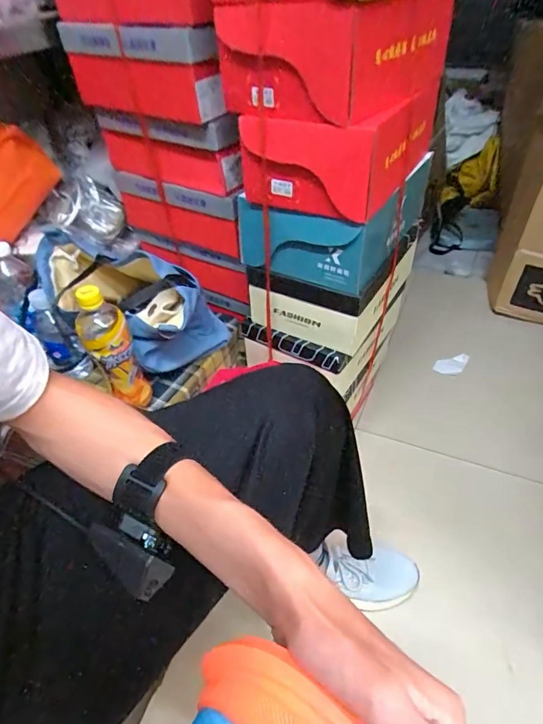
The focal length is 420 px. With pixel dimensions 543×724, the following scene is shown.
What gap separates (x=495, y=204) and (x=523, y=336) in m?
0.625

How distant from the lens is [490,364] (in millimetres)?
1334

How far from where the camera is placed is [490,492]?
0.897m

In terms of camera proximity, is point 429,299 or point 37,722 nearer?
point 37,722

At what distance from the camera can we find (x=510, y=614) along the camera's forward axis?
2.446 ft

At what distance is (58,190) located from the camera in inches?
35.92

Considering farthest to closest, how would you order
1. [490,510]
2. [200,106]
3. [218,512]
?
1. [490,510]
2. [200,106]
3. [218,512]

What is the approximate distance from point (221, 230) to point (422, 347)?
2.912ft

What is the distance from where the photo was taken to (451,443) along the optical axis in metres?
1.272

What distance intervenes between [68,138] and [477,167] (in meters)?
1.375

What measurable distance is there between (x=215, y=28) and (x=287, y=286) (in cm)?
35.2

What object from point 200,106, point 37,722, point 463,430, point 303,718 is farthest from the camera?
point 463,430

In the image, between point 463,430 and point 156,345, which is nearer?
point 156,345

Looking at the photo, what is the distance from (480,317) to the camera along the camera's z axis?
4.496ft

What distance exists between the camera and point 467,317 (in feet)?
4.549

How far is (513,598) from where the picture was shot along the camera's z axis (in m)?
0.759

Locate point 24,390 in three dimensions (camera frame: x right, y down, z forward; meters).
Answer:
(-0.185, 0.021, 0.319)

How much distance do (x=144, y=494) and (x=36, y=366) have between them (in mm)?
133

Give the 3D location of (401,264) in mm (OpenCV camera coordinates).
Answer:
(240, -180, 787)

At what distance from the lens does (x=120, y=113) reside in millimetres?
778

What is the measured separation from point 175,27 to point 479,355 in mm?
1182

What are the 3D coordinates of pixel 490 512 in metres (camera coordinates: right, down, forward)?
(0.459, 0.316, 0.870)

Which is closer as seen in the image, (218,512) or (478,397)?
(218,512)
